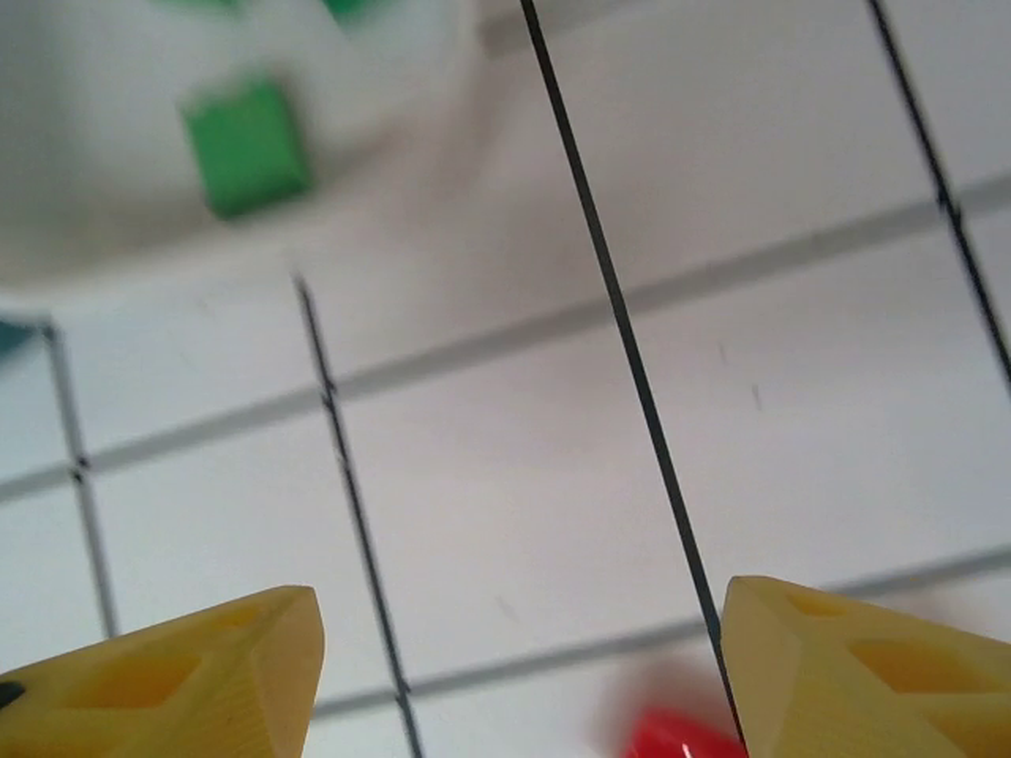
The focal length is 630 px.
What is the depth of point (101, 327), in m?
0.226
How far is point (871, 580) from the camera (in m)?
0.178
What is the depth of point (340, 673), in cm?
20.2
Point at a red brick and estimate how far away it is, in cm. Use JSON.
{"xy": [680, 736], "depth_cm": 18.2}
